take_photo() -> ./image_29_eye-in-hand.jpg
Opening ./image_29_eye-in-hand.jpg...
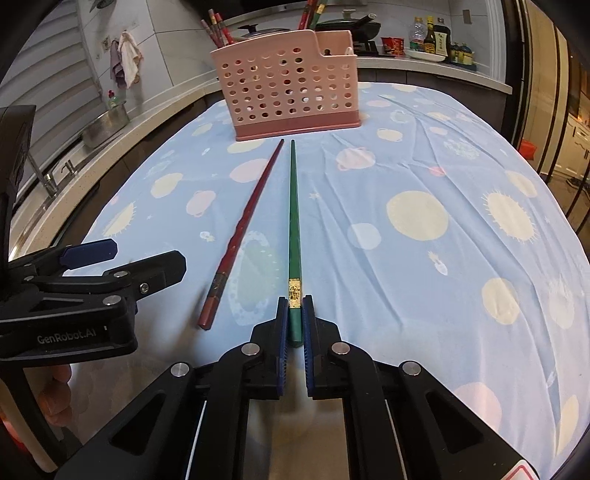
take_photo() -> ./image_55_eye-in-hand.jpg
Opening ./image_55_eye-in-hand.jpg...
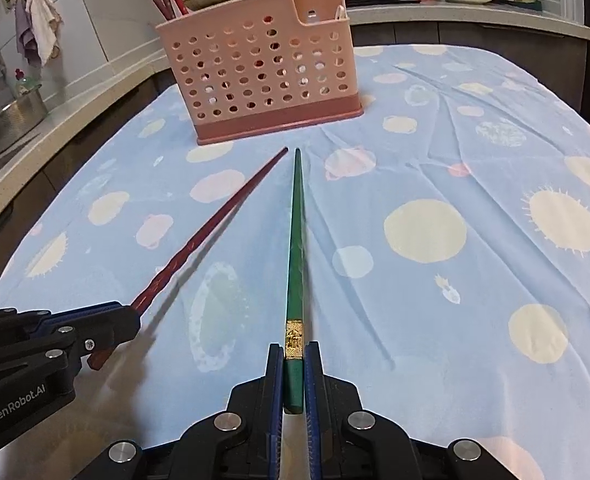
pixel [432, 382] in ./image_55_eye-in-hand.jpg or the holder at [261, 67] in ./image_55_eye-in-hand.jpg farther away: the holder at [261, 67] in ./image_55_eye-in-hand.jpg
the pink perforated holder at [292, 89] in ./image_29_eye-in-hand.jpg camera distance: 24.0 cm
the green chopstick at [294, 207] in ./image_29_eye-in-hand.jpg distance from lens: 18.0 cm
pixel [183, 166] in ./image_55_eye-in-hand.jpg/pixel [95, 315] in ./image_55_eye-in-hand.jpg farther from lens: pixel [183, 166] in ./image_55_eye-in-hand.jpg
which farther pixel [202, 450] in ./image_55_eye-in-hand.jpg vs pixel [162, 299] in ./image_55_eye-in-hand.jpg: pixel [162, 299] in ./image_55_eye-in-hand.jpg
